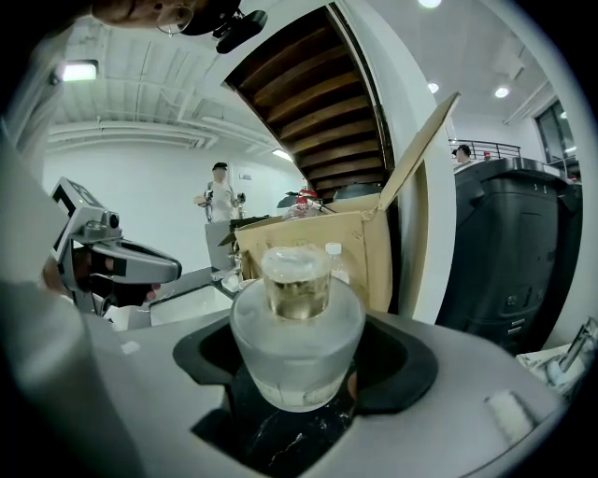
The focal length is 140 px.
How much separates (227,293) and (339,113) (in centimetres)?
184.4

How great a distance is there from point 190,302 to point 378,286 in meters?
0.676

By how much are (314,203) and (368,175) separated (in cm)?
161.7

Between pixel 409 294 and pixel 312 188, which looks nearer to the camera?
pixel 409 294

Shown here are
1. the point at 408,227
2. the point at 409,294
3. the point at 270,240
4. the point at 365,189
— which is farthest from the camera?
the point at 365,189

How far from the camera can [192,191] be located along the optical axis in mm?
1952

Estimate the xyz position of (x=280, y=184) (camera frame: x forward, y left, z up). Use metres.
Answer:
(3.545, 0.482, 1.434)

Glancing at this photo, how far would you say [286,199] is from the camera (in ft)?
5.369

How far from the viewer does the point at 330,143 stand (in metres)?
1.614

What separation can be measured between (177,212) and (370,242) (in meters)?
2.606

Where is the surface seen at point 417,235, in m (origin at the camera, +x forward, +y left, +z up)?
(0.513, -0.514, 0.015)

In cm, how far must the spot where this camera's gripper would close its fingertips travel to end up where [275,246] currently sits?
31.3

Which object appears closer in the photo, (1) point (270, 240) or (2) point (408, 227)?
(1) point (270, 240)

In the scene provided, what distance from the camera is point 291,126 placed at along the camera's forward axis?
1.526 m

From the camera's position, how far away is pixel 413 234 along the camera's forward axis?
2.012 feet

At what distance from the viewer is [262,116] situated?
137.9 centimetres

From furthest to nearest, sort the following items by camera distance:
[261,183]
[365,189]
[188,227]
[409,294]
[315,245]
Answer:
1. [261,183]
2. [188,227]
3. [365,189]
4. [409,294]
5. [315,245]

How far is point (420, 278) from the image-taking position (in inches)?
15.38

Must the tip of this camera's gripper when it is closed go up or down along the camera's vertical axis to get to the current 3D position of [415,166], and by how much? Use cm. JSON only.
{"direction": "up", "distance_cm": 16.1}

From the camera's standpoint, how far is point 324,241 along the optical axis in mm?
301

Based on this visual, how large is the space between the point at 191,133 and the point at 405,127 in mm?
2568

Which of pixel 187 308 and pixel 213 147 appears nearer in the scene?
pixel 187 308

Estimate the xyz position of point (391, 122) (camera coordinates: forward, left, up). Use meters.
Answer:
(1.128, -1.007, 1.280)

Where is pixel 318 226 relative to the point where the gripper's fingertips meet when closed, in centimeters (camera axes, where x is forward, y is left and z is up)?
(19.3, -4.7, 8.0)

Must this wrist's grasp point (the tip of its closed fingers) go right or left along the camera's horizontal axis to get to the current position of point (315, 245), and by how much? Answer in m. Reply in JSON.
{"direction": "right", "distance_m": 0.044}

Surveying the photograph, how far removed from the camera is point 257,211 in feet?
10.067

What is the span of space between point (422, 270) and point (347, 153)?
1.779 m
